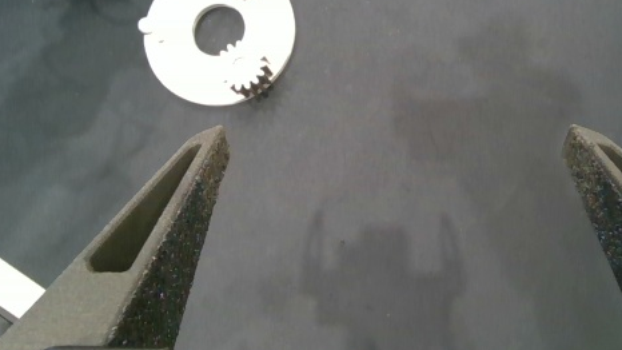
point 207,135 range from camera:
12 cm
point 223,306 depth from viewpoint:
38 cm
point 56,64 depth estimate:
43 cm
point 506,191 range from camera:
35 cm
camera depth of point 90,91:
42 cm
